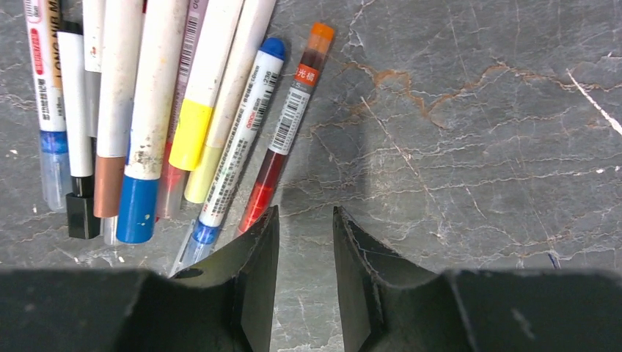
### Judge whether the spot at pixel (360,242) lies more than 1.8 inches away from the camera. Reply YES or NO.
YES.

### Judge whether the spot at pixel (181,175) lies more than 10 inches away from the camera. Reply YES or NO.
NO.

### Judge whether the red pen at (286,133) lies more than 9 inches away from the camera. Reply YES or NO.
NO.

